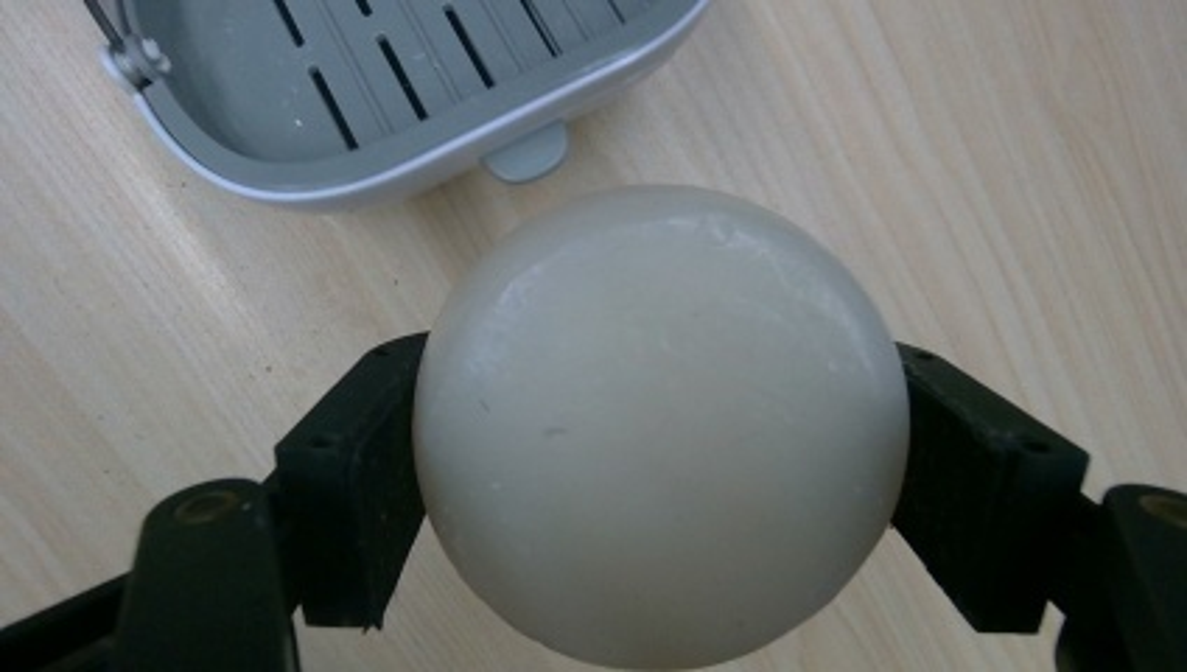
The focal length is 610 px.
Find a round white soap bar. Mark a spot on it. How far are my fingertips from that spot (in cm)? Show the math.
Where the fingertips would meet: pixel (640, 371), depth ≈ 11.2 cm
Round white soap bar: pixel (662, 393), depth ≈ 6.5 cm
Forward = object depth - fingertip depth = 6.5 - 11.2 = -4.7 cm
Right of the fingertips ≈ -0.1 cm
Down from the fingertips ≈ 0.0 cm
Straight-line distance = √(forward² + right² + down²) = √((-4.7)² + (-0.1)² + 0.0²) = 4.7 cm
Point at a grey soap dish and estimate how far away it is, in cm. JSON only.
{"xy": [328, 105], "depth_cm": 13.6}
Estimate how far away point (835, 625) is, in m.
0.211
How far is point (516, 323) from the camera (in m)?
0.065
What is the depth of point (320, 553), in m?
0.066
